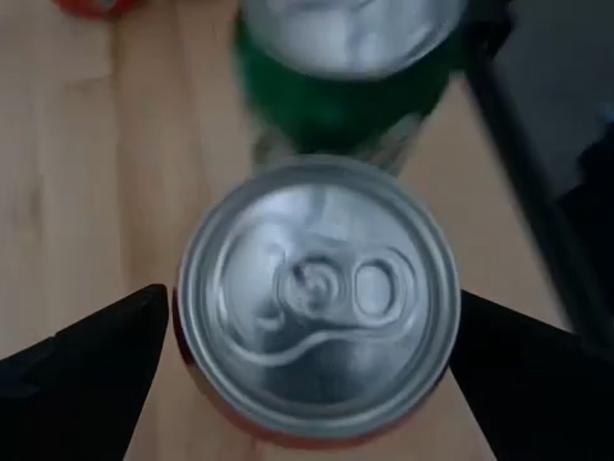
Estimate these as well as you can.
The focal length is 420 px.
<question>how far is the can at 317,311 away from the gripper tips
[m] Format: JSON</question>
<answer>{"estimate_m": 0.029}</answer>
